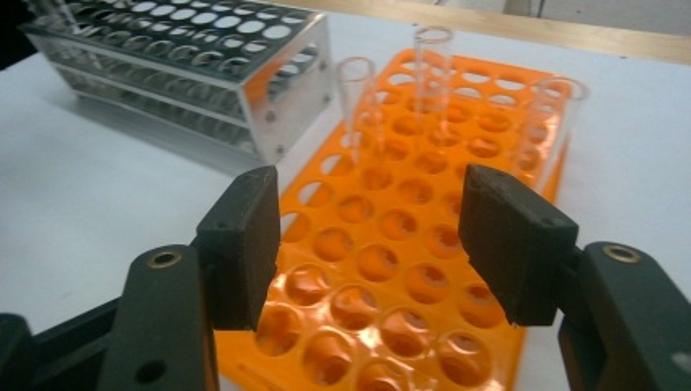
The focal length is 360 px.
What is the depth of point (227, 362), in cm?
13.3
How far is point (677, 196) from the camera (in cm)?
22.2
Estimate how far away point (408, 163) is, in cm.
19.1
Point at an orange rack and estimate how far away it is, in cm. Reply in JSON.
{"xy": [382, 321], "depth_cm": 13.8}
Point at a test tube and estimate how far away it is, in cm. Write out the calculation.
Pixel: (559, 96)
Opposite edges: (523, 125), (568, 140)
Size in the image = √((568 − 523)² + (140 − 125)²) = 47 px
True size ≈ 2.7 cm
Distance from the camera = focal length × true size ÷ size in the image = 360 × 2.7 ÷ 47 = 20.7 cm
